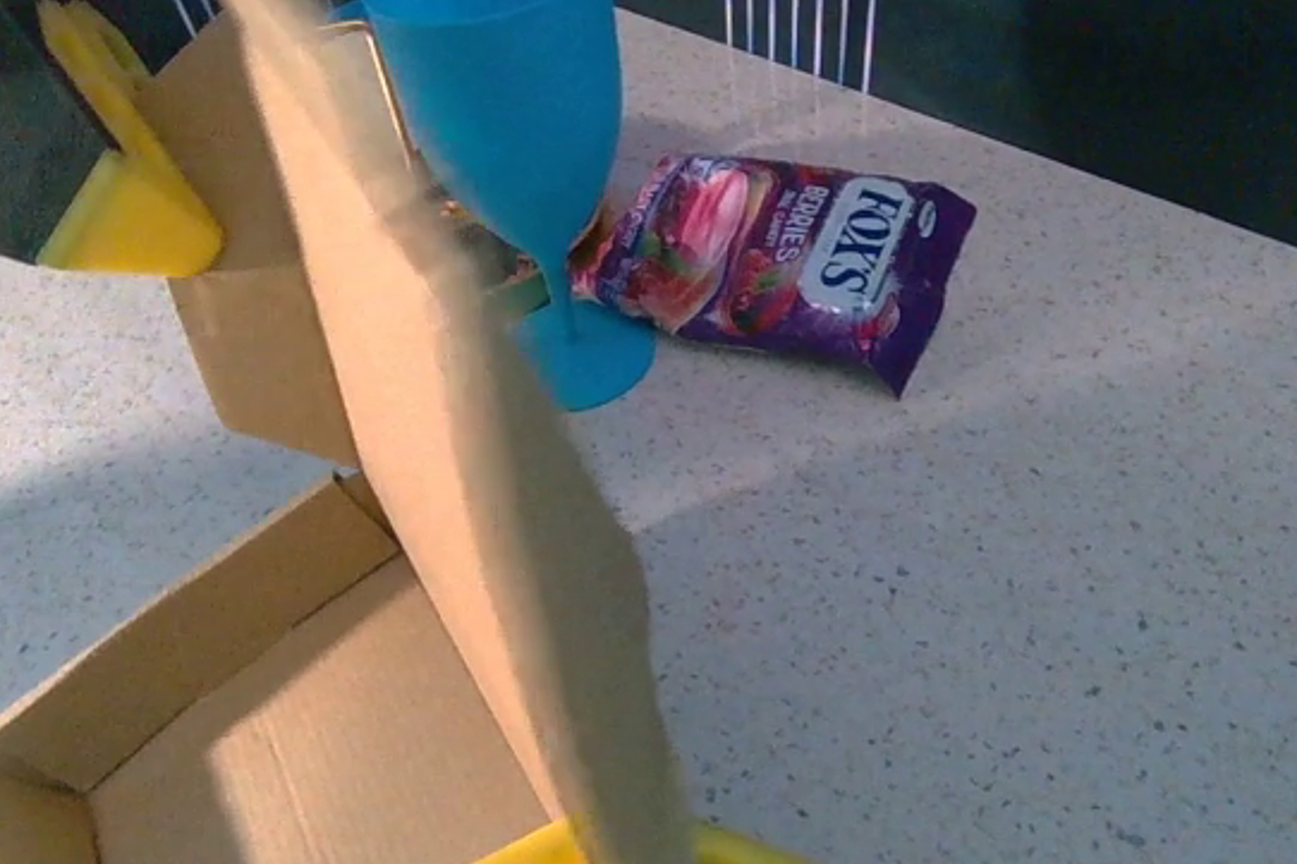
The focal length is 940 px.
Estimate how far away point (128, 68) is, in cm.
23.2
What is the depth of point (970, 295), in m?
0.419
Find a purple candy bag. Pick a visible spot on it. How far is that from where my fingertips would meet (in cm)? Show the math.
Where the fingertips would meet: at (649, 862), depth ~ 9.3 cm
Purple candy bag: at (788, 254), depth ~ 40.3 cm
Forward = object depth - fingertip depth = 40.3 - 9.3 = 31.0 cm
Right of the fingertips ~ 6.5 cm
Down from the fingertips ~ -14.7 cm
Total distance = sqrt(forward**2 + right**2 + down**2) = sqrt(31.0**2 + 6.5**2 + (-14.7)**2) = 34.9 cm
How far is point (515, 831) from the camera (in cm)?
27.5
